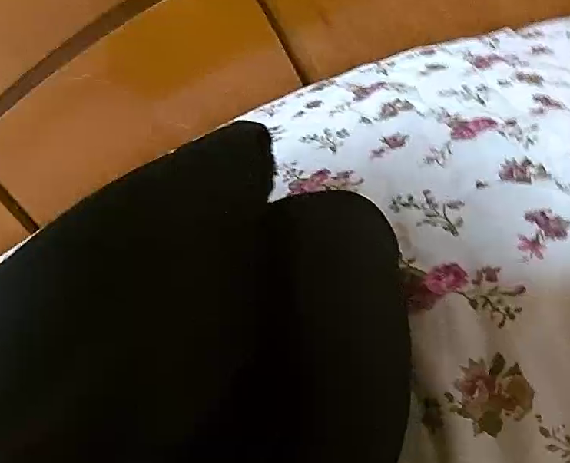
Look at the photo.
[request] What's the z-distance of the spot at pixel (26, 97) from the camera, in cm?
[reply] approx. 45.7 centimetres
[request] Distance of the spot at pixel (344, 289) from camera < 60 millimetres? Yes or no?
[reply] no
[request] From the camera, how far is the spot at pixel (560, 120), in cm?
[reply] approx. 22.3 centimetres
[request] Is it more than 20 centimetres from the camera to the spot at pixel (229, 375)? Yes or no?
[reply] no
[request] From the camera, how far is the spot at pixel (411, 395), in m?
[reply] approx. 0.142 metres
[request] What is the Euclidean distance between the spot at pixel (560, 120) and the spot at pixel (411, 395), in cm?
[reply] approx. 18.1 centimetres
